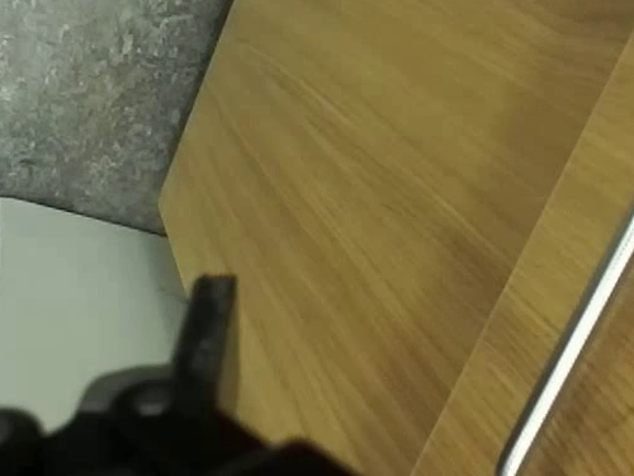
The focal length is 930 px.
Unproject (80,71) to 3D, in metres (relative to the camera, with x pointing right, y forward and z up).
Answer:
(-0.240, 0.932, 0.169)

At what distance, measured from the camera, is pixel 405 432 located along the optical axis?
0.380m

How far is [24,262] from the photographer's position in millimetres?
841

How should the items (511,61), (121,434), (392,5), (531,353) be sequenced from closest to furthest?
(121,434)
(531,353)
(511,61)
(392,5)

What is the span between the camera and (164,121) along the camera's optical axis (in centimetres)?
97.6

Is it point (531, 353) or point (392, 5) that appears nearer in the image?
point (531, 353)

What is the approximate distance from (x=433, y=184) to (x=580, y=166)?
4.33 inches

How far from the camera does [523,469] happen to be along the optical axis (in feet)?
0.878

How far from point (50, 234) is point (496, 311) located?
0.667 metres

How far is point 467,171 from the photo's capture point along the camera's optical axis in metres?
0.392

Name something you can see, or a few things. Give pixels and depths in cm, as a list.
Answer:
- handle (583, 319): 25.4 cm

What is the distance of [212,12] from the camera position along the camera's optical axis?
0.940m

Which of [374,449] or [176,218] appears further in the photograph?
[176,218]

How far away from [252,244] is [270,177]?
1.84 inches

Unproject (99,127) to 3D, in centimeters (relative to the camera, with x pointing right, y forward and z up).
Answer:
(-22.6, 96.0, 11.5)

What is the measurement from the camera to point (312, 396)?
46.8 cm

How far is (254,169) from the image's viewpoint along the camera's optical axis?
0.662 metres

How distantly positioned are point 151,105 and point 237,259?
38.0 centimetres
